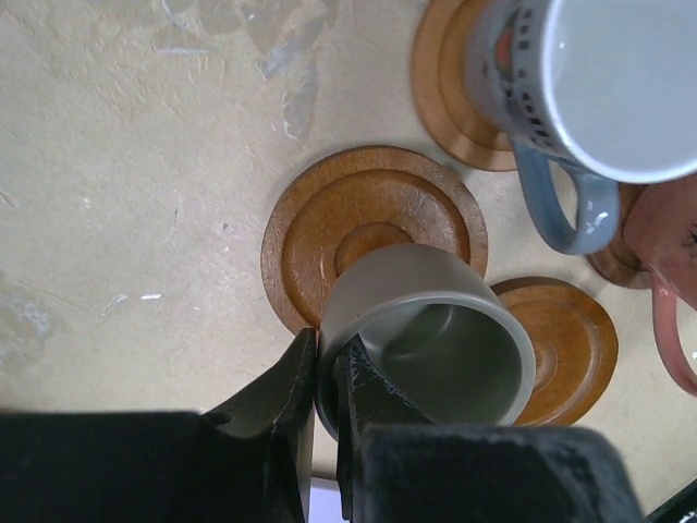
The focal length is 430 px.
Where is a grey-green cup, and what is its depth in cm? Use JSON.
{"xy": [433, 327], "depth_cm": 17.0}
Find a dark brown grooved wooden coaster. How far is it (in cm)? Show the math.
Position in the image: (366, 198)
Edges: (262, 260), (471, 196)
Apparent size = √((471 − 262)² + (260 − 196)²) = 219 px
True size ≈ 10.1 cm
Depth = focal length × true size ÷ apparent size = 430 × 10.1 ÷ 219 = 19.8 cm
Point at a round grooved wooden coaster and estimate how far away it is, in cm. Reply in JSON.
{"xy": [453, 124], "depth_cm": 18.6}
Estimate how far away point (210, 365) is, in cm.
22.7
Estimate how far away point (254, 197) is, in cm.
19.6
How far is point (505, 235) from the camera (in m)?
0.217
